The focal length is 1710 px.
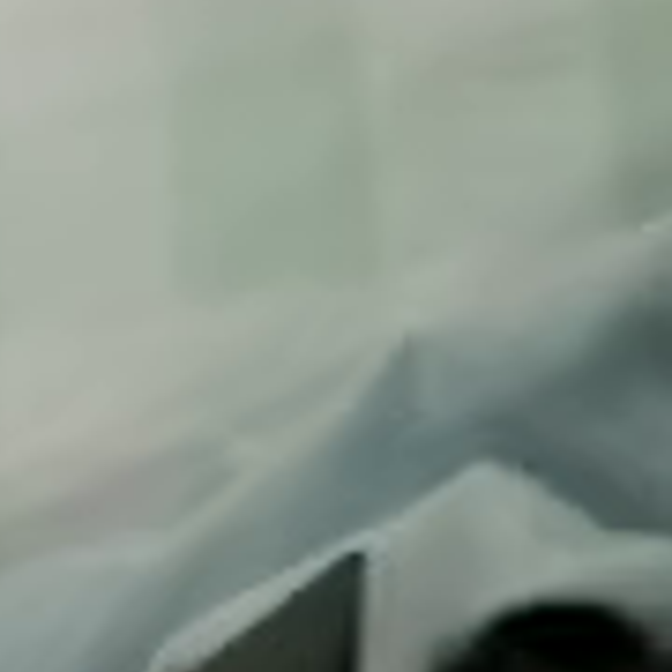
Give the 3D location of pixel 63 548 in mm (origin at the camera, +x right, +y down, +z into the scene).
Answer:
(-45, 35, 290)

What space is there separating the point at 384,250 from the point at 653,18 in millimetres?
54

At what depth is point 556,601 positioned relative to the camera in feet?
0.582

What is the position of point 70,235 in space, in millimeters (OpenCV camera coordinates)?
(-45, -17, 292)

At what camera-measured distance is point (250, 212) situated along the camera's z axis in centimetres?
27.3

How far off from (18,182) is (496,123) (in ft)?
0.299

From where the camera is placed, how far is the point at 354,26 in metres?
0.262

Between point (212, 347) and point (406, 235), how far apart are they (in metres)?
0.039

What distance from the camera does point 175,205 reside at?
0.281m

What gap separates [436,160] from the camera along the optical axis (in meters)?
0.255

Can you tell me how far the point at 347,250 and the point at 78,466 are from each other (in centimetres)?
6.3

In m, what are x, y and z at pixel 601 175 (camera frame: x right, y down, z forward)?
(0.038, -0.023, 0.241)

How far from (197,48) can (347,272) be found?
0.047 metres

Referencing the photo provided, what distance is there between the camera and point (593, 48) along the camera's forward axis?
9.54 inches

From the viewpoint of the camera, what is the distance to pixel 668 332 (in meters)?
0.212

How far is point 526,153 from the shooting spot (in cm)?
24.8

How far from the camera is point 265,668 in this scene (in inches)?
6.29
